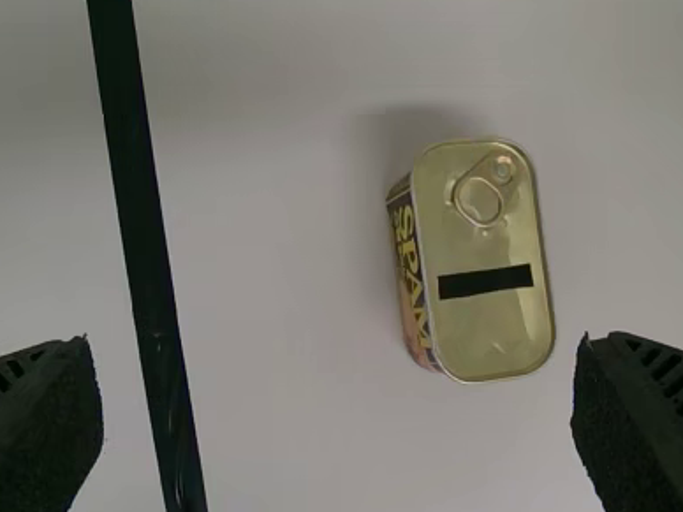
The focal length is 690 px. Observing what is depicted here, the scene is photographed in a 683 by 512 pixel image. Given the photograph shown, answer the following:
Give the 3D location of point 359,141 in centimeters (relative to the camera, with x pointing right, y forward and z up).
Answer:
(0.9, 32.9, 5.3)

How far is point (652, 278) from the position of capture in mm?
351

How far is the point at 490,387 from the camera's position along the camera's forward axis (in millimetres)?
329

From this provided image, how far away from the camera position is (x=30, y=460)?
0.092 meters

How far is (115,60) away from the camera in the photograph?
31.3 centimetres

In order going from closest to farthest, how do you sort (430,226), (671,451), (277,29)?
(671,451)
(430,226)
(277,29)

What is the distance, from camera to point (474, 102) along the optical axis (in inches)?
13.46

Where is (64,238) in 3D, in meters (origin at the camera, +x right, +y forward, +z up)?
(-0.117, 0.301, 0.007)

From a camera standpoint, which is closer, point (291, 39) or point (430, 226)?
point (430, 226)

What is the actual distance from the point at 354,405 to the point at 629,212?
174 mm

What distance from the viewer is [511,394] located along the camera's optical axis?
1.086ft

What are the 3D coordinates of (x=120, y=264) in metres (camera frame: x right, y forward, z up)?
(-0.095, 0.304, -0.004)

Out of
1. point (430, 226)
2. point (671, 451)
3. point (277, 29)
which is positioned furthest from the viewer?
point (277, 29)

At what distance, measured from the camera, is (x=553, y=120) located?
1.145ft

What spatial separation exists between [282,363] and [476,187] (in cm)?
11.6

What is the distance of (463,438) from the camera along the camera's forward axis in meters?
0.324

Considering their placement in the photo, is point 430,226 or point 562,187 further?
point 562,187

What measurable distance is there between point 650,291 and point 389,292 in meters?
0.141

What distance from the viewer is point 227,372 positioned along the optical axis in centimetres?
30.8

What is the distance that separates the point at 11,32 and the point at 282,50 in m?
0.114

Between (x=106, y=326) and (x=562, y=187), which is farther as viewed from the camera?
(x=562, y=187)

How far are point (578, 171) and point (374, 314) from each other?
0.424ft

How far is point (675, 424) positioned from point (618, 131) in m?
0.303
